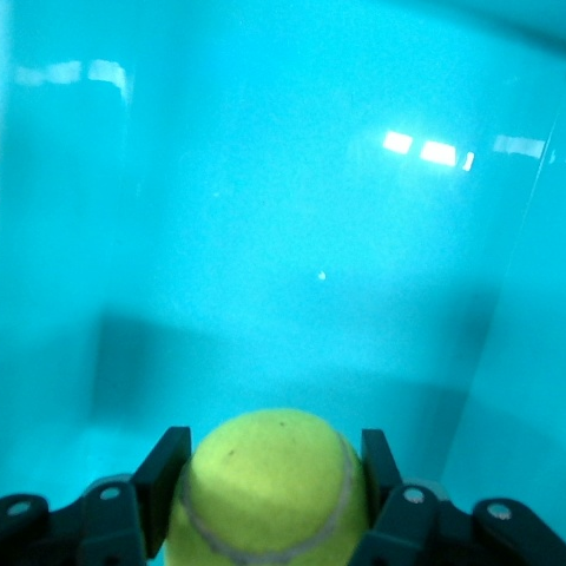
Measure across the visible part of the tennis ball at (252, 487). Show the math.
Physical size ≈ 5.2 cm
Edges: (177, 487), (363, 487)
Size in pixels = 363 − 177 = 186 px
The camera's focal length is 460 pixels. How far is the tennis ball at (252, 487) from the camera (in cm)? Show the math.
Distance from the camera = focal length × physical size / size in pixels = 460 × 5.2 / 186 = 12.9 cm
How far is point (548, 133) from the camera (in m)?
0.251
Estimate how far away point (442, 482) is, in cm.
29.3
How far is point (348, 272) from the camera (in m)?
0.257
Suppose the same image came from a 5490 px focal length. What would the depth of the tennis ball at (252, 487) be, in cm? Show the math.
Distance from the camera = focal length × physical size / size in pixels = 5490 × 5.2 / 186 = 153.5 cm
